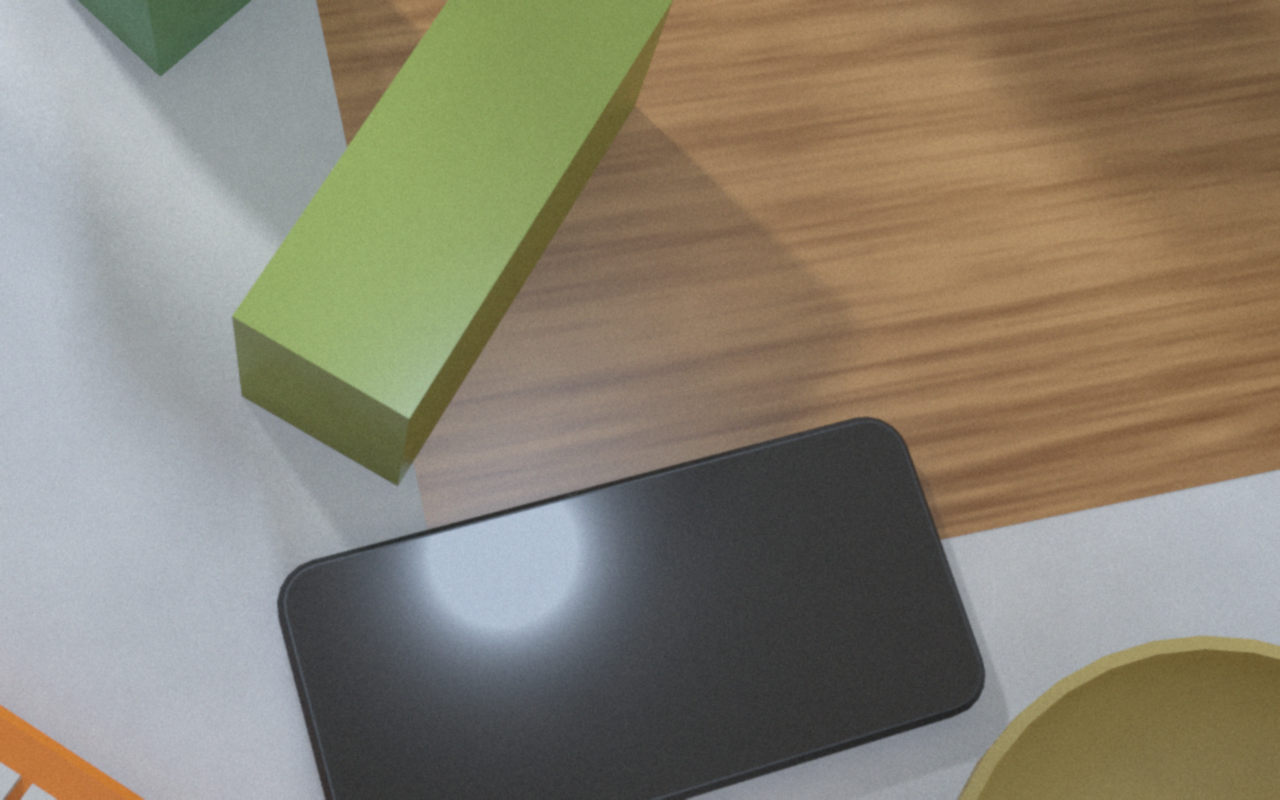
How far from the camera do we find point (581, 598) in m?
0.420

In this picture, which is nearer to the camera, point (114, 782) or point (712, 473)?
point (114, 782)

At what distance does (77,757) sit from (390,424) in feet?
0.310

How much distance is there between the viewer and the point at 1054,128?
1.593 ft

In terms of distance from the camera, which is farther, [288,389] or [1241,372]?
[1241,372]

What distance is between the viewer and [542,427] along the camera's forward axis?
17.27 inches

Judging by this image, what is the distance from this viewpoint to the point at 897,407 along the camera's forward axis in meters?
0.455

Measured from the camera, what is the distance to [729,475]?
43.4 centimetres

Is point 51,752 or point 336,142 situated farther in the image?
point 336,142

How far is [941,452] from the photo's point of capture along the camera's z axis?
1.487 feet

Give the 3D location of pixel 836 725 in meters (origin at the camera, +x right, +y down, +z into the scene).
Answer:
(0.044, 0.073, 0.421)

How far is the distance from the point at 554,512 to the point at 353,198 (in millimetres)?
86

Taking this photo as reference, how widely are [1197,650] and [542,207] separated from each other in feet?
0.560

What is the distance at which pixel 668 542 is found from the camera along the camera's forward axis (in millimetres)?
427

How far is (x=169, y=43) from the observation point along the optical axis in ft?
1.442

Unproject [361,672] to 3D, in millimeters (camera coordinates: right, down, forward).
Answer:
(-60, 59, 407)

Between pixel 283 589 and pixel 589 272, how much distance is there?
0.106m
